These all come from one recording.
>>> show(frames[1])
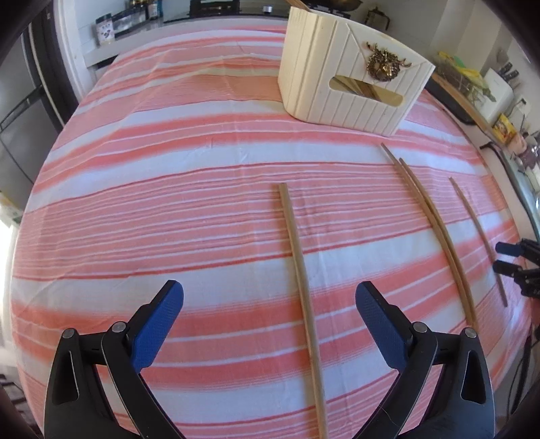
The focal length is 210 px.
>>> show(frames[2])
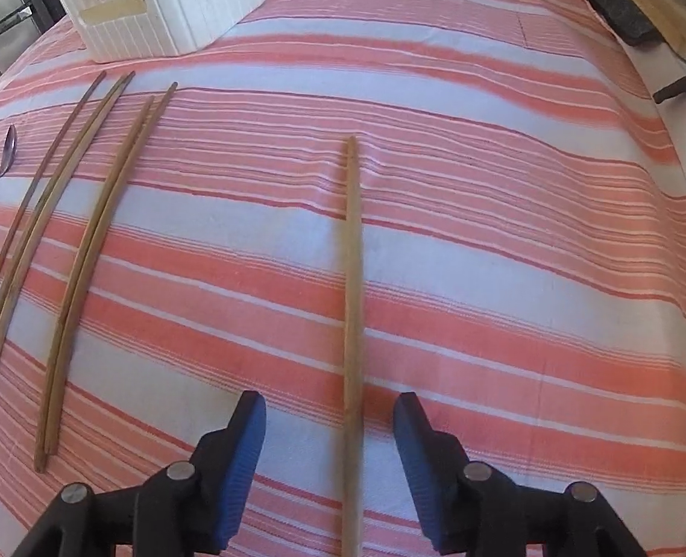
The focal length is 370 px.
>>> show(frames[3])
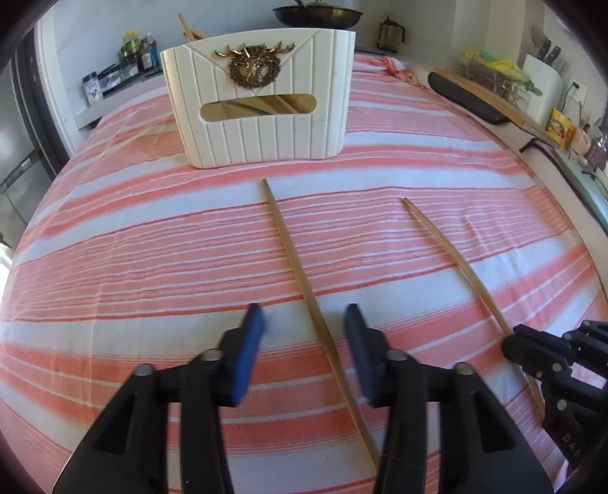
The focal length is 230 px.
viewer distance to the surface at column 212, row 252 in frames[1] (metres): 0.135
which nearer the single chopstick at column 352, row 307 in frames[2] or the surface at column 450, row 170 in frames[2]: single chopstick at column 352, row 307 in frames[2]
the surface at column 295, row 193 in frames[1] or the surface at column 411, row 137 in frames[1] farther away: surface at column 411, row 137 in frames[1]
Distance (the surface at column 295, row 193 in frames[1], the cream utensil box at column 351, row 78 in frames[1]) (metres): 0.134
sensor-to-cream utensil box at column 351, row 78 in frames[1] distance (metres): 0.157
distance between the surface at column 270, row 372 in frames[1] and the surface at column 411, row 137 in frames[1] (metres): 0.338
